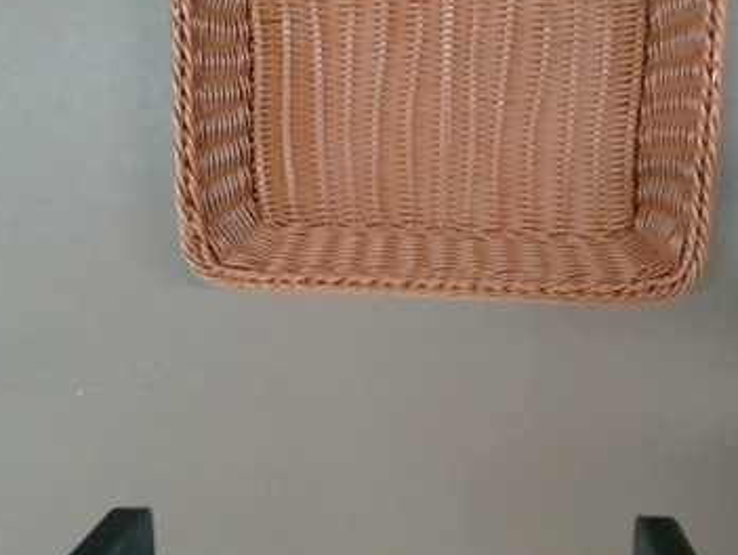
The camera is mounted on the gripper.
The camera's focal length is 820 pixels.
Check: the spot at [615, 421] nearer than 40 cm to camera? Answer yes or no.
no

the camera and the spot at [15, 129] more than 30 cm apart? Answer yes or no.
yes

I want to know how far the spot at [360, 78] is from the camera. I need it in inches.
22 in

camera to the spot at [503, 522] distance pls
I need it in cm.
63 cm

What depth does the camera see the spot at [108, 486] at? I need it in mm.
656 mm

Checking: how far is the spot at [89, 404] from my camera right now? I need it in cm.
64 cm

